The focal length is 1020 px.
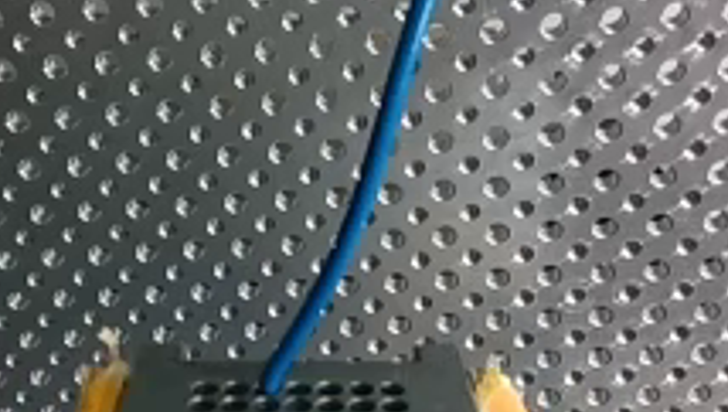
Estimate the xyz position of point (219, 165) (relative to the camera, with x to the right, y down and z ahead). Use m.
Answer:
(-0.056, -0.016, 0.392)

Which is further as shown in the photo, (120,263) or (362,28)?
(120,263)

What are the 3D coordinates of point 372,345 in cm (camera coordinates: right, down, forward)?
(0.4, 5.9, 43.2)

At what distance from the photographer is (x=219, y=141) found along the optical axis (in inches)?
15.23

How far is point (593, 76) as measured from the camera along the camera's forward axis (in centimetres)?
37.3

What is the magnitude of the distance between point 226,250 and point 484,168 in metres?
0.11

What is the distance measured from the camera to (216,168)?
1.288 feet

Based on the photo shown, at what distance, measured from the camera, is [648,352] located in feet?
1.40

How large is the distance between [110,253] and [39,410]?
0.303 ft

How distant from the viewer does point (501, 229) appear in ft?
1.33

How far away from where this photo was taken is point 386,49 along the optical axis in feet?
1.22

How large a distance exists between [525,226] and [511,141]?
0.04 meters

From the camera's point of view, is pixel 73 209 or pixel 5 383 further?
pixel 5 383

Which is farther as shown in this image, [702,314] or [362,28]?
[702,314]

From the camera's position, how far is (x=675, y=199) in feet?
1.29

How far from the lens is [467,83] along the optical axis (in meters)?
0.38

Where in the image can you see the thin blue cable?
(375, 165)

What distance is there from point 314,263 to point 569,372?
0.12m
